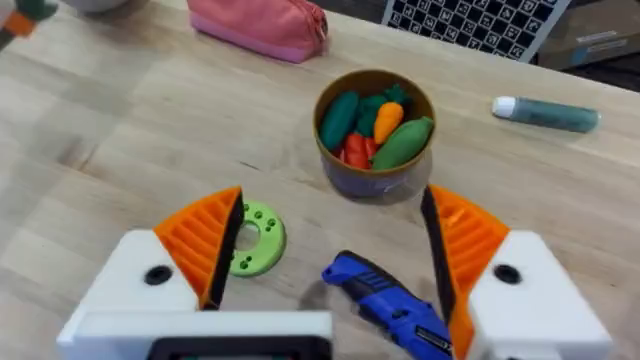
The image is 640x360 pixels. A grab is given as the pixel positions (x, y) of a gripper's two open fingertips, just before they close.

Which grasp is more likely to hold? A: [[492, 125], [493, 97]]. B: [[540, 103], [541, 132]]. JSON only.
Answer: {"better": "B", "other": "off_balance"}

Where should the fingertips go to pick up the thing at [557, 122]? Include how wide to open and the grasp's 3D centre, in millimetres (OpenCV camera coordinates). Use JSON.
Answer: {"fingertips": [[520, 95], [524, 135]], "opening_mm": 70, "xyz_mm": [282, -86, 522]}

